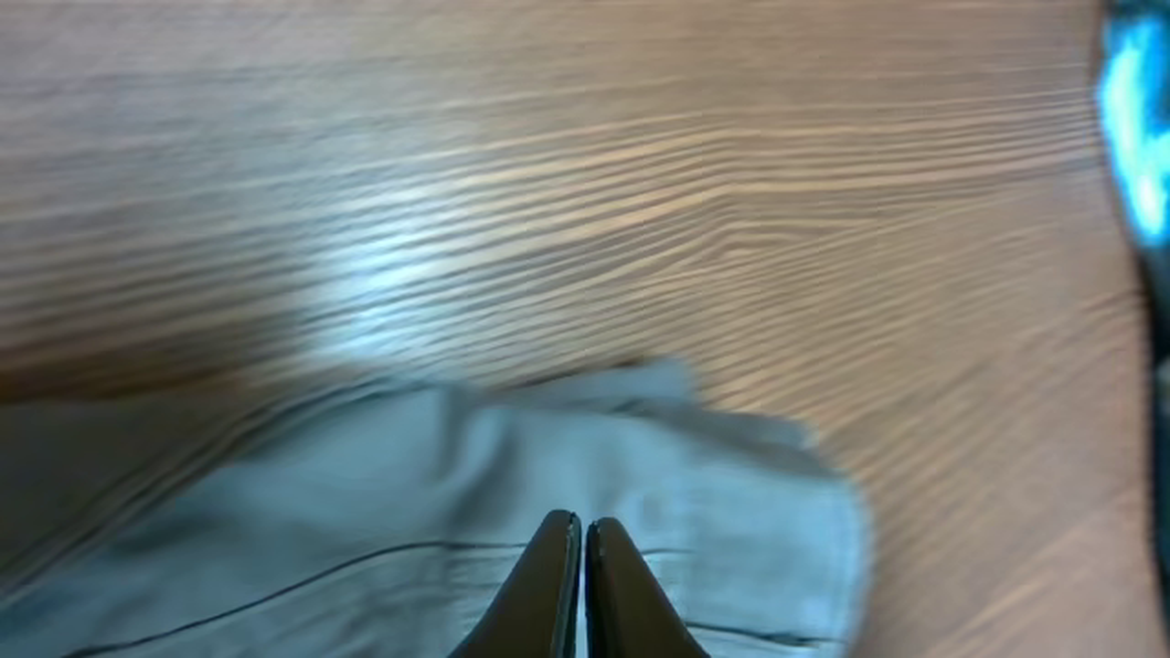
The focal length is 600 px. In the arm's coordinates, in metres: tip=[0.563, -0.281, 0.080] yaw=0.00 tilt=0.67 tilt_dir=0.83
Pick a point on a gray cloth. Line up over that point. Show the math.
Gray cloth: at (366, 530)
Going straight down, the gripper lands at: (446, 453)
Offset right in the picture: about -0.021 m
Offset up in the picture: about -0.019 m
Picture right, in the arm's axes = (cos(yaw), sin(yaw)) = (cos(0.00), sin(0.00)) = (1.000, 0.000)
Picture up, in the arm's axes = (-sin(yaw), cos(yaw)) = (0.000, 1.000)
Move = offset right * picture right + offset up * picture up = -0.021 * (1.000, 0.000) + (-0.019) * (0.000, 1.000) = (-0.021, -0.019) m
Target = tip + move = (0.563, -0.281) + (-0.021, -0.019) = (0.542, -0.300) m
Length of the move = sqrt((-0.021)^2 + (-0.019)^2) = 0.028 m
Lined up before moving (within 0.02 m)? 0.028 >= 0.02, so no
